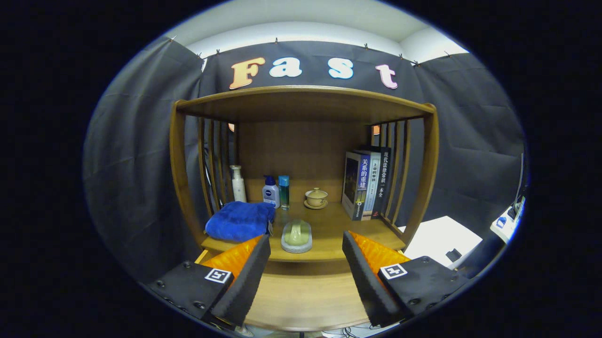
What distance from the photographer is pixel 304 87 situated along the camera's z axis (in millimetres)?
214

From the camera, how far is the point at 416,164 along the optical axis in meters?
0.879

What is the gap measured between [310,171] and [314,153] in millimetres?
85

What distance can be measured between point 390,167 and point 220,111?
517 millimetres

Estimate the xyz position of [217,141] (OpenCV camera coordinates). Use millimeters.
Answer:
(-274, -123, 414)

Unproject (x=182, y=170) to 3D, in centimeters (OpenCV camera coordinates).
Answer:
(-27.7, -1.4, 26.6)

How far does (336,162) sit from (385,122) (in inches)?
10.46

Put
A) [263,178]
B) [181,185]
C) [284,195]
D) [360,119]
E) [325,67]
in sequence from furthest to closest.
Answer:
[325,67] > [263,178] > [284,195] > [360,119] > [181,185]

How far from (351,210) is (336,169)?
0.683 ft

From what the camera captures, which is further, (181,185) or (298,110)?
(298,110)

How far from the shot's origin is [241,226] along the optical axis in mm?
338

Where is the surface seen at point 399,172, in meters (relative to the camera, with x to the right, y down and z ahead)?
(0.284, -0.010, 0.405)

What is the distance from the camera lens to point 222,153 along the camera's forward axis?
0.462 metres

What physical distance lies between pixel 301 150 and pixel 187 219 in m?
0.480

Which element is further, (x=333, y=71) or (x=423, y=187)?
(x=333, y=71)

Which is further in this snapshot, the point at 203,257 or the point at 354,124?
the point at 354,124

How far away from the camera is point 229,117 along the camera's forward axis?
408mm

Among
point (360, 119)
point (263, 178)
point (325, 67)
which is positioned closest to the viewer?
point (360, 119)

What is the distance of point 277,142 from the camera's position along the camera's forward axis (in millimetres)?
588

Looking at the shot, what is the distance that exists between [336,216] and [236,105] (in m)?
0.490

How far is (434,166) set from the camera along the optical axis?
0.792ft

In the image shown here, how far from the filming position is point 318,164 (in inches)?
24.06

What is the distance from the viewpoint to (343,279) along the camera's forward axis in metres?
0.336
